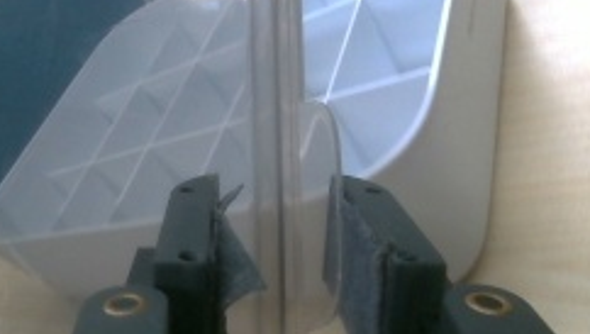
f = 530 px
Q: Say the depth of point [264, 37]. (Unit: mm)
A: 92
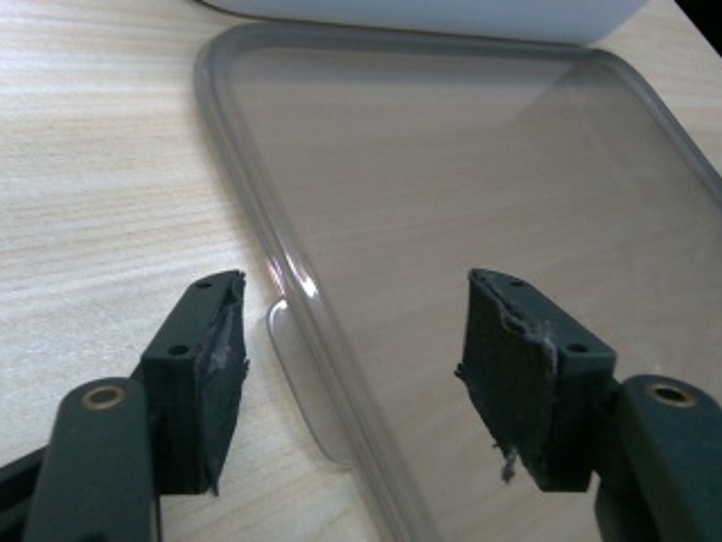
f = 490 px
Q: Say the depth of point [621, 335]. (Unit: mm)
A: 205
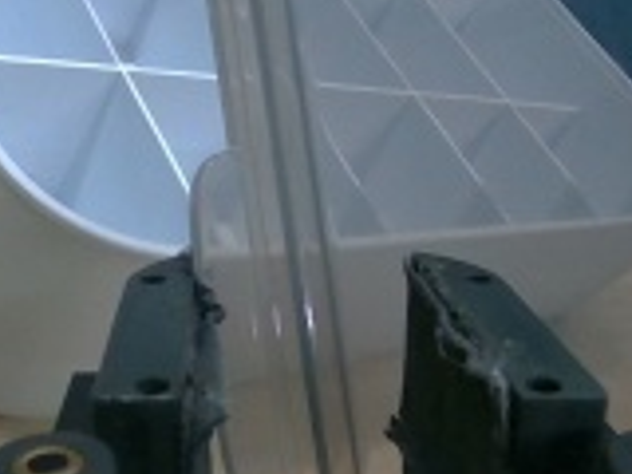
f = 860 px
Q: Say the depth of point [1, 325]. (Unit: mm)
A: 180
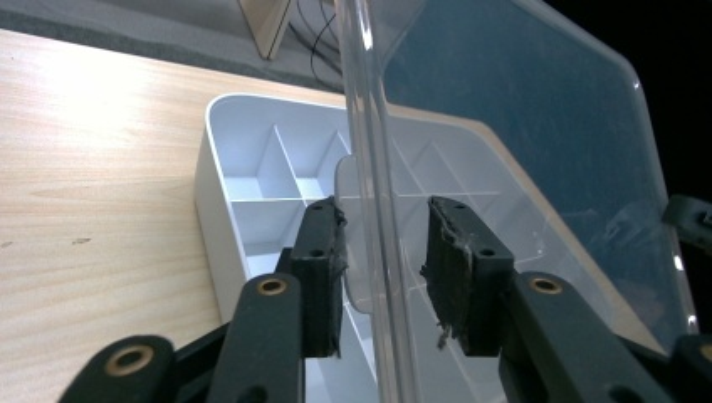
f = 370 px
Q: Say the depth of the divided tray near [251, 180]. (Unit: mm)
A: 315
